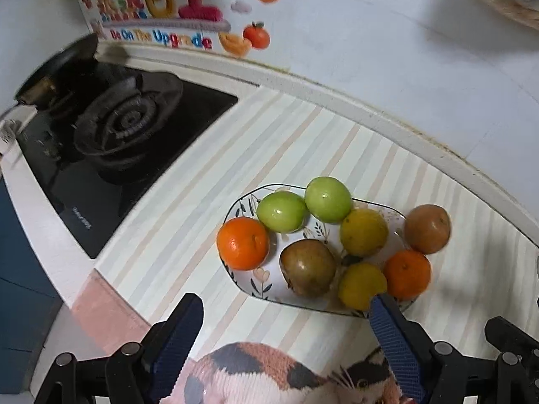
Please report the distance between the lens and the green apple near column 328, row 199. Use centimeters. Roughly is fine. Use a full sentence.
The camera sees the green apple near column 328, row 199 at a depth of 30 cm.
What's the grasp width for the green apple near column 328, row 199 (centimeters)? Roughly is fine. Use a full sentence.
In reality, the green apple near column 328, row 199 is 6 cm wide.
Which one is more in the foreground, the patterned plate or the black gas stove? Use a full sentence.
Measured from the camera, the closer of the patterned plate and the black gas stove is the patterned plate.
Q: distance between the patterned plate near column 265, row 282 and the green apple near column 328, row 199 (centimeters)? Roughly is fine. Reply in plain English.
Straight-line distance, the patterned plate near column 265, row 282 to the green apple near column 328, row 199: 13 cm.
